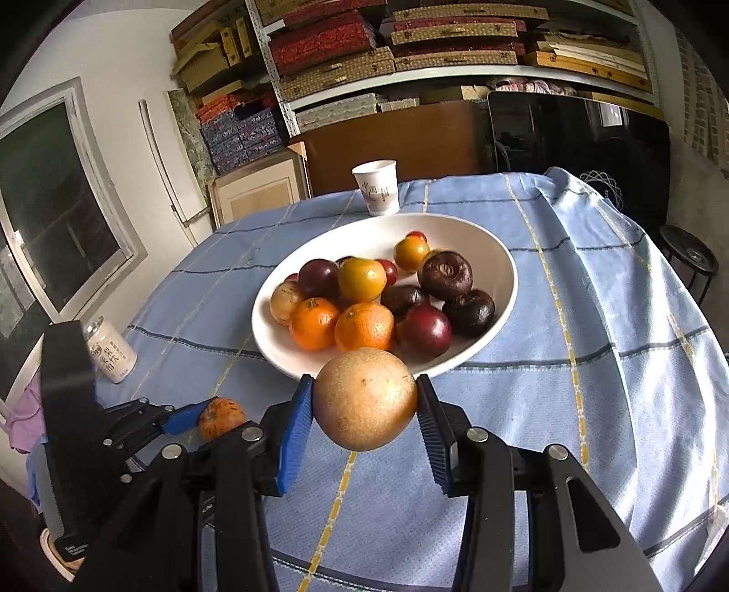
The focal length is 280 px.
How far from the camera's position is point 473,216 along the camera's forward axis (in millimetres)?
389

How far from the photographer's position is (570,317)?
0.677ft

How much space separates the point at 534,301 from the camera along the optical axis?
0.236 m

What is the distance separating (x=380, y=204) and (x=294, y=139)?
106.2 centimetres

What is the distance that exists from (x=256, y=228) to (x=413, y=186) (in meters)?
0.353

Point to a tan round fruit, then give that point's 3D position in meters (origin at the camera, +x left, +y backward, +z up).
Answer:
[365, 399], at (0.000, -0.103, -0.034)

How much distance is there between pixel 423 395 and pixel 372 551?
11.5cm

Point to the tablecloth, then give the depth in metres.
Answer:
(570, 387), 0.163 metres

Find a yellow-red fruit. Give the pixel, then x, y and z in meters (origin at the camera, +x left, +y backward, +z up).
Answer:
(361, 279), at (0.004, -0.217, 0.024)

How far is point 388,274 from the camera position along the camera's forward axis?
0.887 ft

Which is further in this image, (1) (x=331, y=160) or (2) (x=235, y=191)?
(2) (x=235, y=191)

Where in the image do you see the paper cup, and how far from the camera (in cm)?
(377,187), 42.0 cm

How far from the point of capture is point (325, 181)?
127.0 centimetres

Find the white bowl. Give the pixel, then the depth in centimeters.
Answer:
(497, 269), 24.4 centimeters

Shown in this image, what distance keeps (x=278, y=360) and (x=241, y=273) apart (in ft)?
0.906

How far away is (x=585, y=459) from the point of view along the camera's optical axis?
0.396 ft

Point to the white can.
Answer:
[110, 351]

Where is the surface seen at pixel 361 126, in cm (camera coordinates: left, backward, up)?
(2.2, -107.6, 83.3)

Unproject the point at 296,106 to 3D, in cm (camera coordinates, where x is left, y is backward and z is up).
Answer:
(33.8, -106.2, 98.6)

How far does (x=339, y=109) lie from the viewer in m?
1.074

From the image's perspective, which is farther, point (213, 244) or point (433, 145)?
point (433, 145)

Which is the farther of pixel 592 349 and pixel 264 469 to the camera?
pixel 592 349

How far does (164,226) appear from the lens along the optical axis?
3.866 ft
